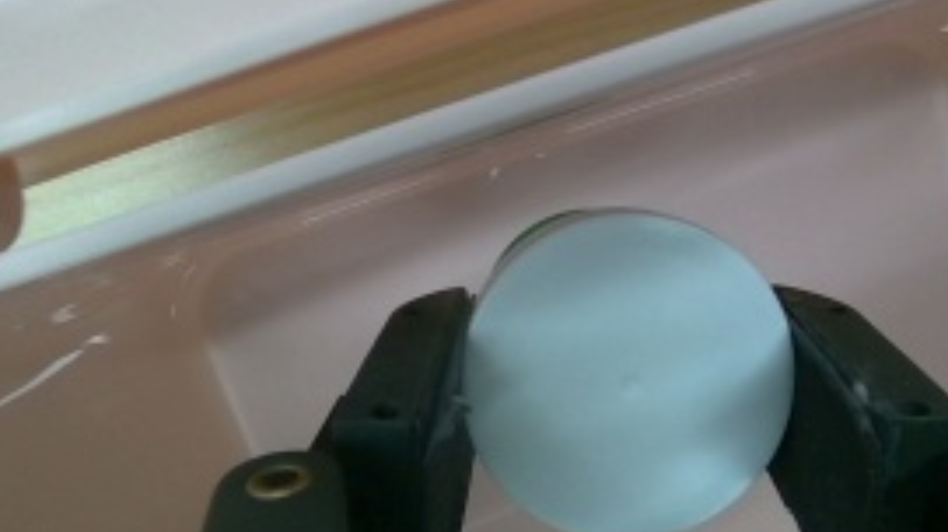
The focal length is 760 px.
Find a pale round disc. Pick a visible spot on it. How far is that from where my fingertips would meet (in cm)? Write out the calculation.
Where the fingertips would meet: at (610, 351), depth ~ 11.4 cm
Pale round disc: at (631, 344), depth ~ 8.6 cm
Forward = object depth - fingertip depth = 8.6 - 11.4 = -2.8 cm
Right of the fingertips ~ 0.0 cm
Down from the fingertips ~ -0.3 cm
Total distance = sqrt(forward**2 + right**2 + down**2) = sqrt((-2.8)**2 + 0.0**2 + (-0.3)**2) = 2.8 cm
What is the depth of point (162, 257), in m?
0.19
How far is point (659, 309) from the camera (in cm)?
8.6
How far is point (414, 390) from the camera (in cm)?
7.6
